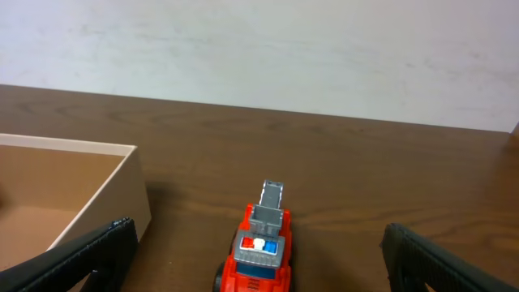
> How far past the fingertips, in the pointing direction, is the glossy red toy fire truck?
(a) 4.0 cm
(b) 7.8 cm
(b) 7.8 cm
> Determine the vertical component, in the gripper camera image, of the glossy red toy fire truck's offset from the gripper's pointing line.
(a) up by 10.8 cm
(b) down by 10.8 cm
(b) down by 10.8 cm
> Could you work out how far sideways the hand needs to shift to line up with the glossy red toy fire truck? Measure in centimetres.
Left by 0.2 cm
